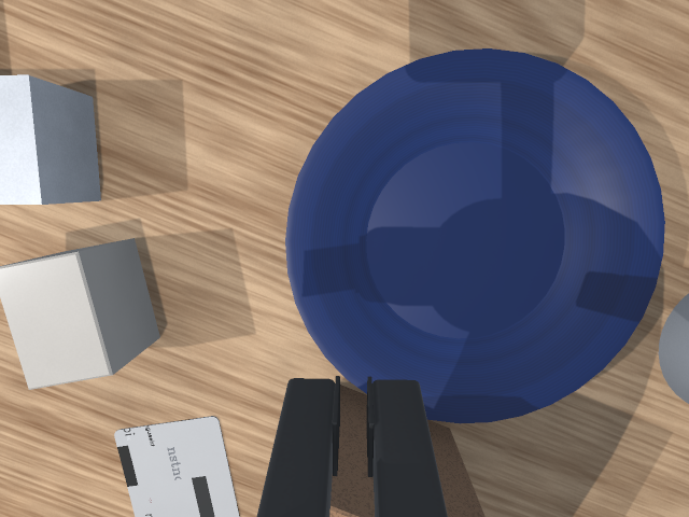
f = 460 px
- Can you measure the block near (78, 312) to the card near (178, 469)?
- Around 0.107 metres, point to point.
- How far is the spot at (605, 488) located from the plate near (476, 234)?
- My estimate is 0.148 metres.
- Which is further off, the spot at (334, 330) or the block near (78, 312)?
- The spot at (334, 330), I'd say.
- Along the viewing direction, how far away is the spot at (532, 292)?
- Around 0.215 metres.
